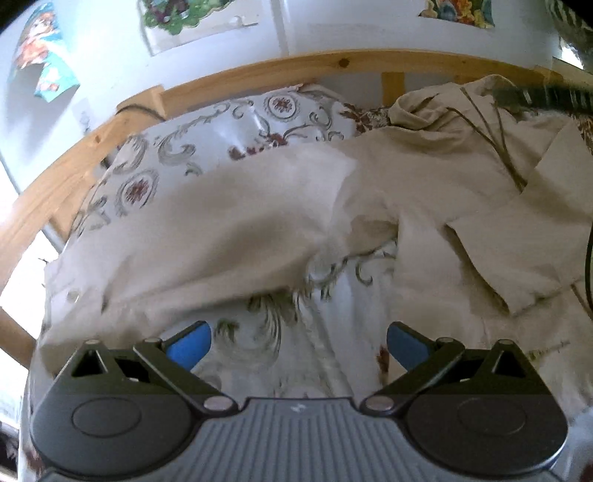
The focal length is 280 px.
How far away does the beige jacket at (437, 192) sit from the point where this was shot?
Around 36.9 centimetres.
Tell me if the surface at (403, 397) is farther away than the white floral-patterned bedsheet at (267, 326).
Nope.
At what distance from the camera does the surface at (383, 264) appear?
Around 31.9 centimetres.
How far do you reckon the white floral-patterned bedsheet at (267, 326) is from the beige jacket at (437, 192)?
Around 30.9 centimetres.
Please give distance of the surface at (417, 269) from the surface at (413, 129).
Around 28.3 centimetres.
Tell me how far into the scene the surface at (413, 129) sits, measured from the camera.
Around 41.5 centimetres.
